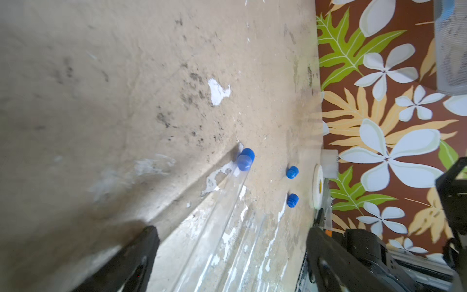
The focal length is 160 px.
**Question:** What distance is the blue stopper located at <292, 200> from the robot's fingertips? A rough figure will do.
**Answer:** 22 cm.

